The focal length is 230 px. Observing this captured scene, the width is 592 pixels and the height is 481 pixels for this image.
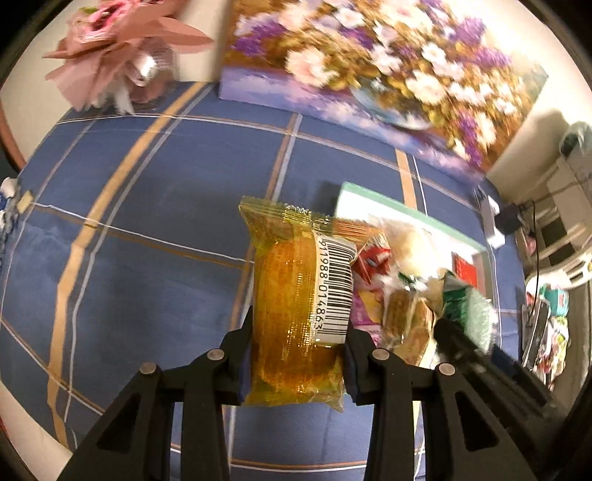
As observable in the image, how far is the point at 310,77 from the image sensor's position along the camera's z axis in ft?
0.98

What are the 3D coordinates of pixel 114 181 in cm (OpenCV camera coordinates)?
(-25.7, -10.3, 23.4)

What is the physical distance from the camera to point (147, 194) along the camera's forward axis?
0.782ft

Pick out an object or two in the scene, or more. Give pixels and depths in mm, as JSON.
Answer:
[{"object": "yellow snack packet", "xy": [296, 307], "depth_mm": 86}]

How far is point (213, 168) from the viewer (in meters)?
0.27

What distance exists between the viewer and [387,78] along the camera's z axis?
0.27 meters

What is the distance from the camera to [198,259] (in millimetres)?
224

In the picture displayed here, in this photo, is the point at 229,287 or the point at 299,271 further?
the point at 229,287

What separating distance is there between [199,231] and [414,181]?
357mm

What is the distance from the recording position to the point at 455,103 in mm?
267

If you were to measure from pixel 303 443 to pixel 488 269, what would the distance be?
1.234 ft

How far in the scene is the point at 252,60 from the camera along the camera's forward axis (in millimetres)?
276

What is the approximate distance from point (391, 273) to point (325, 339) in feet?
0.52

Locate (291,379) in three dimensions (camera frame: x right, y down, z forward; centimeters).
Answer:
(-0.2, 5.2, 8.4)

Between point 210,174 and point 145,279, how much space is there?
0.15 m

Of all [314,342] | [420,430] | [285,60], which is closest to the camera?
[314,342]

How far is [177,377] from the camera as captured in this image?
66mm

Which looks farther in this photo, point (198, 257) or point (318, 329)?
point (198, 257)
